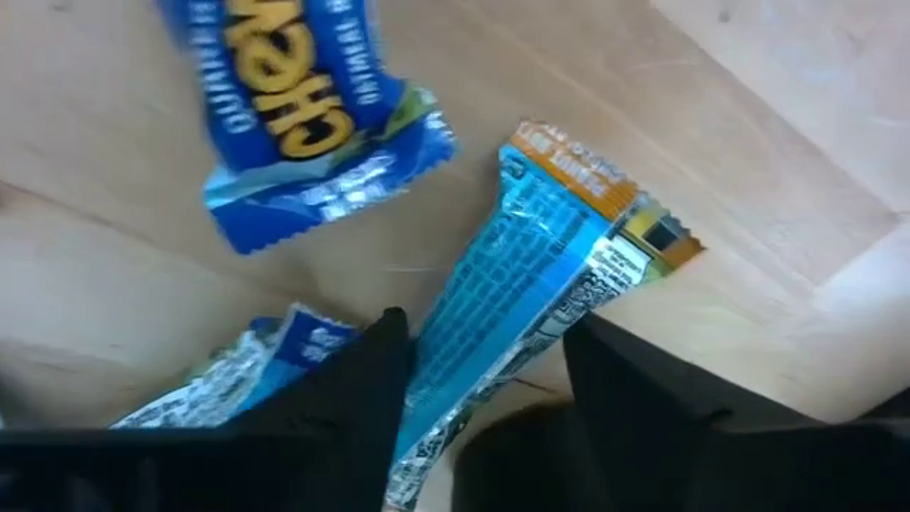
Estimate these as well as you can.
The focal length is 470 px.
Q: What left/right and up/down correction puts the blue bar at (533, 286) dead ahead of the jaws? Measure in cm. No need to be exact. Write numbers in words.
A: Right: zero centimetres, up: two centimetres
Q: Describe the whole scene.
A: Three wrapped snack bars in mostly blue packaging lie on a light wooden surface. A black gripper reaches in from the bottom, with its two fingers on either side of a light blue wrapper that has an orange end. Another bar is at the upper left, and a third is partly hidden at the lower left.
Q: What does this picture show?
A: A close view of a black gripper around one of several blue-wrapped snack bars on a light wooden surface.
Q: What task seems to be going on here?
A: The gripper seems to be picking up a wrapped snack bar from a wooden surface.
